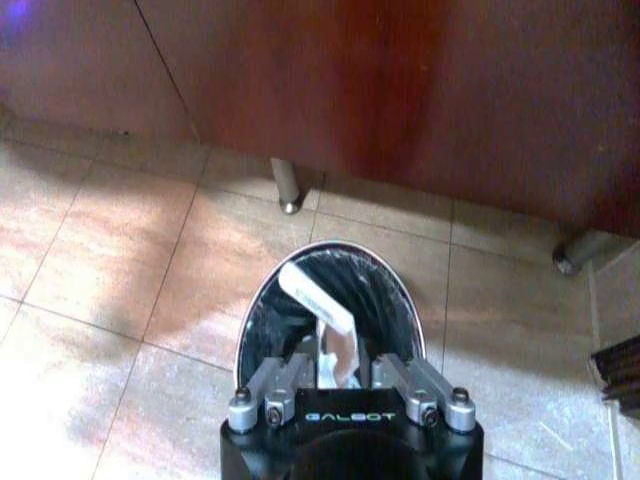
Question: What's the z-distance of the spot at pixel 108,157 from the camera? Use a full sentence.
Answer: From the lens, the spot at pixel 108,157 is about 88.1 cm away.

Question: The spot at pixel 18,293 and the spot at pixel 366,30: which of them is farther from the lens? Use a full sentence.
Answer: Of the two, the spot at pixel 18,293 and the spot at pixel 366,30, the farther is the spot at pixel 18,293.

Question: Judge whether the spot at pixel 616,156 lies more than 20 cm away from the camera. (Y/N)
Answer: Y

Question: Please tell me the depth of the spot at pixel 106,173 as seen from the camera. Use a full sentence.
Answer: The distance between the lens and the spot at pixel 106,173 is 86.4 cm.

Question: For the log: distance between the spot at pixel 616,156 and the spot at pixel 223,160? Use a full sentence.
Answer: The direct distance between the spot at pixel 616,156 and the spot at pixel 223,160 works out to 76.9 cm.

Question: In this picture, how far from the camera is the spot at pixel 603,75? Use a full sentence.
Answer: From the viewpoint of this photo, the spot at pixel 603,75 is 32.6 cm away.

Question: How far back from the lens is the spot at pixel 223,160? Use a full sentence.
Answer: Measured from the camera, the spot at pixel 223,160 is 84.5 cm away.

